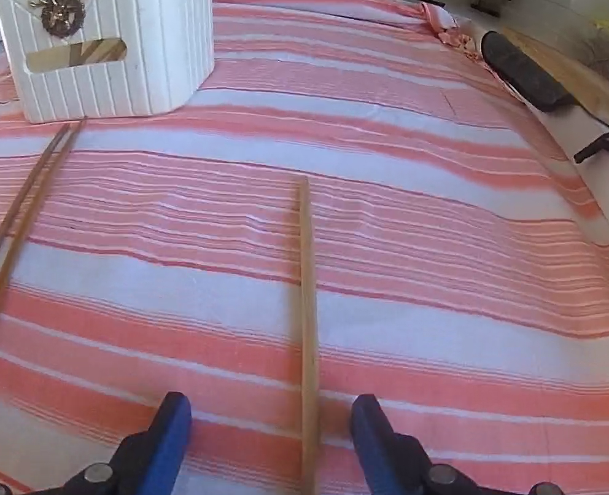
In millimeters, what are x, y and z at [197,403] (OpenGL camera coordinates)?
(-36, -53, -117)

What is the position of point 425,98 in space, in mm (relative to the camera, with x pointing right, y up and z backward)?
(111, 138, -314)

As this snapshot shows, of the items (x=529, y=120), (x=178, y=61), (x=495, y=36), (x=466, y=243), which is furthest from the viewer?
(x=495, y=36)

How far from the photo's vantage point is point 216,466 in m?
0.102

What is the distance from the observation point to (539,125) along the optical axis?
330 millimetres

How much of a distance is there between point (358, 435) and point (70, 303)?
127mm

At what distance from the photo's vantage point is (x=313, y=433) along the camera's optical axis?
11.4 centimetres

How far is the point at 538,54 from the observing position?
1.086ft

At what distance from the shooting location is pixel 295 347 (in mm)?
137

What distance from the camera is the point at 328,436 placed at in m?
0.114

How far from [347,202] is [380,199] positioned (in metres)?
0.019

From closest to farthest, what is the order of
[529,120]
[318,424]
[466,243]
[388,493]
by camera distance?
[388,493] → [318,424] → [466,243] → [529,120]

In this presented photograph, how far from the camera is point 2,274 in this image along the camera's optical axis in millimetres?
141

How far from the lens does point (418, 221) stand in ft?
0.637

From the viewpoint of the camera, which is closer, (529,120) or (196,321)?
(196,321)

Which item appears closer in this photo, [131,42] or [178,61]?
[131,42]

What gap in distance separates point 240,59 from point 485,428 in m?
0.371

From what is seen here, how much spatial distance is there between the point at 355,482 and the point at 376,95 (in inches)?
11.45

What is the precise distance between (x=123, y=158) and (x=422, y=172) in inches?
7.30

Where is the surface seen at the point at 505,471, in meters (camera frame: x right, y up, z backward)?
(0.077, -0.078, -0.106)

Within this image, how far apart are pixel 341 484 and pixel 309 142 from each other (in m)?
0.196

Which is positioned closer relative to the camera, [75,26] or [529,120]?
[75,26]

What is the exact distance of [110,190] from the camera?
0.628 feet
